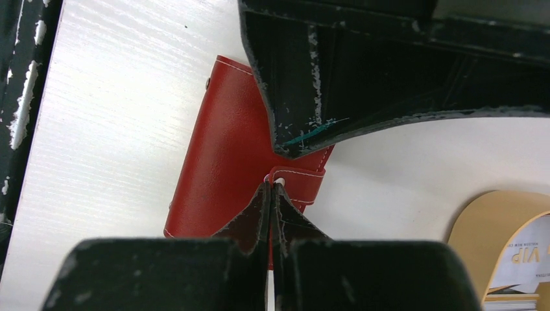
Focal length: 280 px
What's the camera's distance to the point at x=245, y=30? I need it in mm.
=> roughly 83 mm
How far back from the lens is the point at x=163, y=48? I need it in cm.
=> roughly 14.7 cm
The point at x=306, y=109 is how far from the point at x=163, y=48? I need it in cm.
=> roughly 8.9 cm
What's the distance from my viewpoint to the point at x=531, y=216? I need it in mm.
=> roughly 174 mm
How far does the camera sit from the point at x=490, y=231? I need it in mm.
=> roughly 185 mm
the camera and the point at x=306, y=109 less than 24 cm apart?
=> yes
